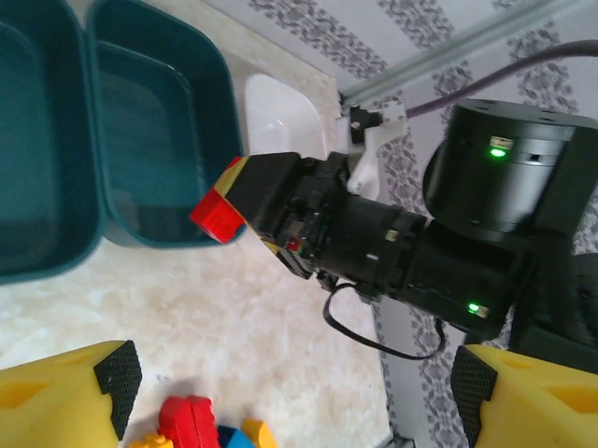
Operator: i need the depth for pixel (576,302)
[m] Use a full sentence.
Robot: Relative to the camera, pixel (576,302) sits at a depth of 0.158m.
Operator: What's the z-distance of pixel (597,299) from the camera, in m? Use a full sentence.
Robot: Relative to the camera, pixel (597,299) sits at a depth of 0.170m.
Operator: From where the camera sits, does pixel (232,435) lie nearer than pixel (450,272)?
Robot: nope
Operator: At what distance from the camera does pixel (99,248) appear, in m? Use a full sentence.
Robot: The distance between the lens and pixel (99,248) is 0.345m.
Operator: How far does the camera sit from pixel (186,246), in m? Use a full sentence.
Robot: Pixel (186,246) has a depth from the camera of 0.340m.
